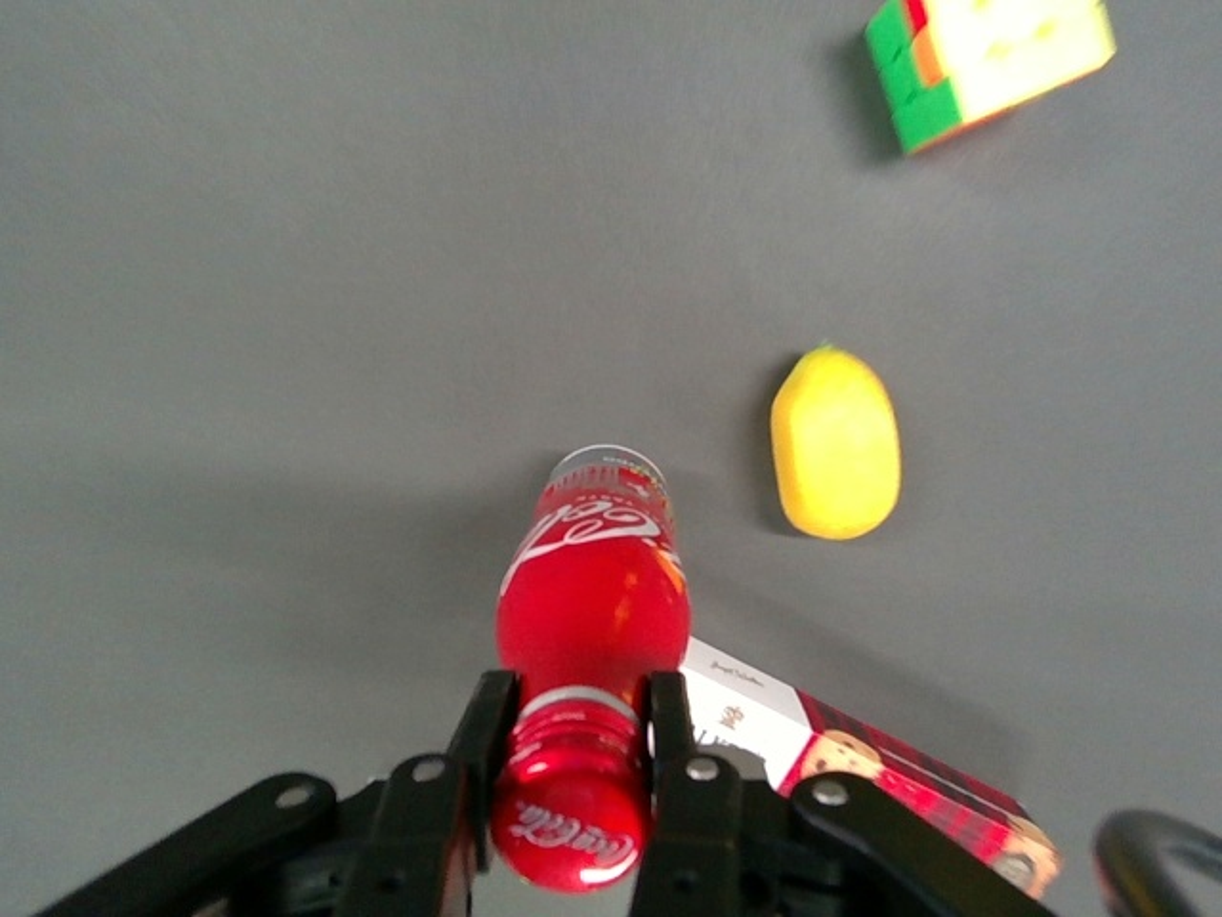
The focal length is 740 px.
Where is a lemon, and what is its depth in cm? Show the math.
Pixel: (833, 415)
Edge pixels: (824, 344), (846, 538)
Size in pixels = sqrt((846 - 824)^2 + (538 - 344)^2) = 195 px
True size ≈ 8.3 cm
Depth = focal length * true size / size in pixels = 740 * 8.3 / 195 = 31.5 cm
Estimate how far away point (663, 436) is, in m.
0.344
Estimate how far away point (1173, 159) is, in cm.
32.6
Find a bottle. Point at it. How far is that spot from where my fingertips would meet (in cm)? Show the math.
Where the fingertips would meet: pixel (573, 712), depth ≈ 15.5 cm
Bottle: pixel (592, 610), depth ≈ 16.1 cm
Forward = object depth - fingertip depth = 16.1 - 15.5 = 0.6 cm
Right of the fingertips ≈ 0.4 cm
Down from the fingertips ≈ -2.0 cm
Total distance = sqrt(forward^2 + right^2 + down^2) = sqrt(0.6^2 + 0.4^2 + (-2.0)^2) = 2.1 cm
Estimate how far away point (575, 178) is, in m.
0.319
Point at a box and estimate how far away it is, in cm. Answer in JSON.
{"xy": [749, 711], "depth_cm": 33.4}
